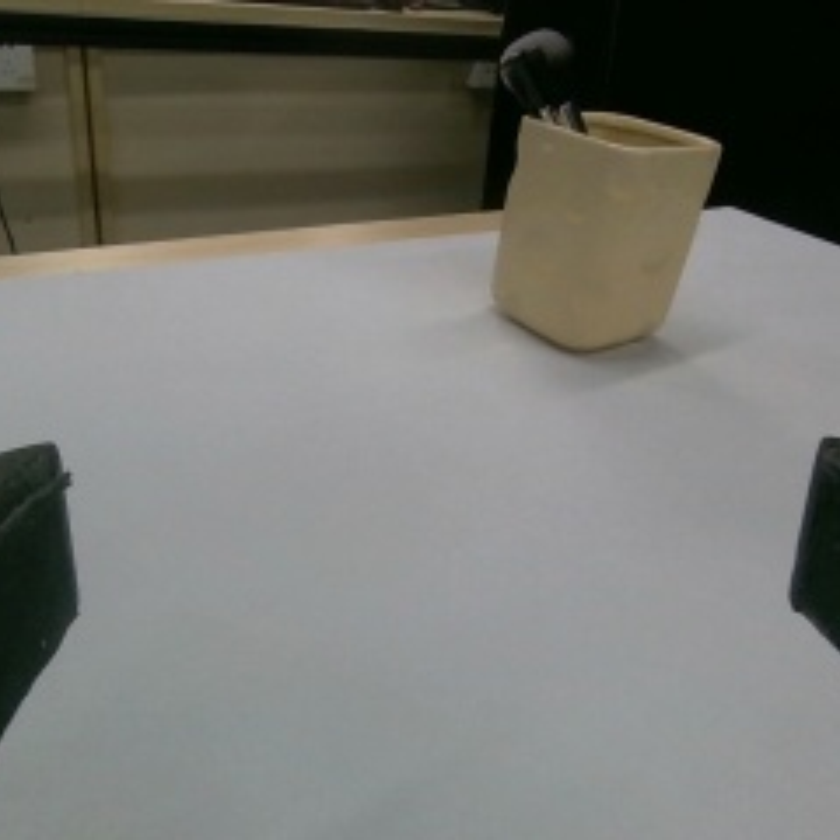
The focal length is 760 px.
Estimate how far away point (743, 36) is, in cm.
116.5
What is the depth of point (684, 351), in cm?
42.5
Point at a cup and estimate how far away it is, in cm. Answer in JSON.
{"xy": [607, 194], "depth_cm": 35.8}
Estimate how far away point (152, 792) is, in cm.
18.0
